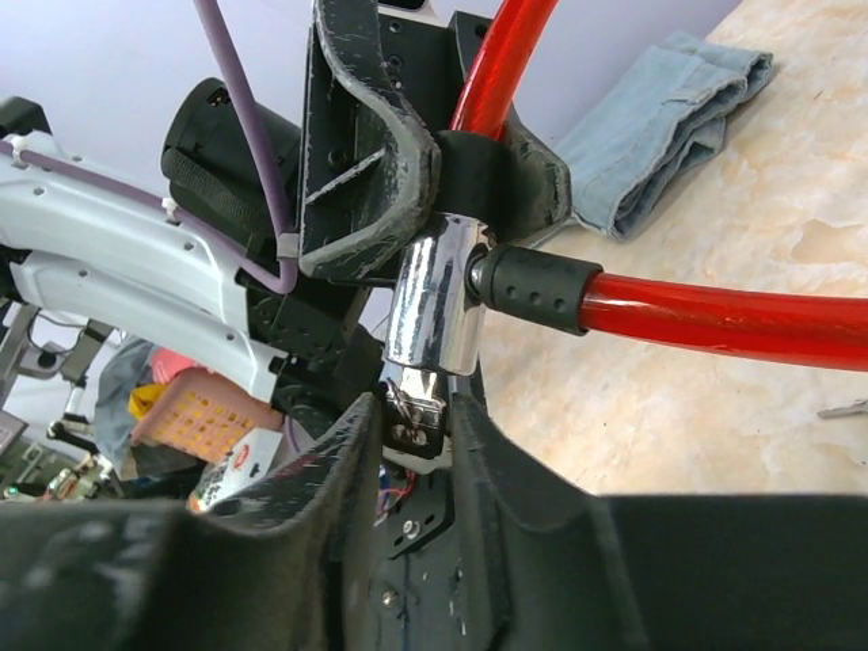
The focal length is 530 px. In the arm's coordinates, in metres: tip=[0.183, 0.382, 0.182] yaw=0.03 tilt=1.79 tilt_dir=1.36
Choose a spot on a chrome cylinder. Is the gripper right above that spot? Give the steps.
Chrome cylinder: pixel (436, 319)
Where the gripper would land: (731, 631)
Error right in the image ≈ 0.023 m (measured parallel to the ground, though from here the point appears left of the landing spot)
Error up in the image ≈ -0.003 m
Image right, in the arm's axes = (cos(yaw), sin(yaw)) = (cos(0.03), sin(0.03)) = (1.000, 0.030)
Image up, in the arm's axes = (-sin(yaw), cos(yaw)) = (-0.030, 1.000)
Move = error right × image right + error up × image up = 0.023 × (1.000, 0.030) + (-0.003) × (-0.030, 1.000) = (0.023, -0.002) m
Goal = tip + move = (0.183, 0.382) + (0.023, -0.002) = (0.206, 0.380) m
Distance to move = √(0.023² + (-0.002)²) = 0.023 m
Lined up (within 0.02 m)? 0.023 ≥ 0.02, so no
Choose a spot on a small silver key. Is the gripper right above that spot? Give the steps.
Small silver key: pixel (860, 407)
Where the gripper would land: (731, 631)
Error right in the image ≈ 0.094 m
Error up in the image ≈ 0.052 m
Image right, in the arm's axes = (cos(yaw), sin(yaw)) = (cos(0.03), sin(0.03)) = (1.000, 0.030)
Image up, in the arm's axes = (-sin(yaw), cos(yaw)) = (-0.030, 1.000)
Move = error right × image right + error up × image up = 0.094 × (1.000, 0.030) + 0.052 × (-0.030, 1.000) = (0.092, 0.055) m
Goal = tip + move = (0.183, 0.382) + (0.092, 0.055) = (0.275, 0.437) m
Distance to move = √(0.092² + 0.055²) = 0.107 m
Lined up (within 0.02 m)? 0.107 ≥ 0.02, so no
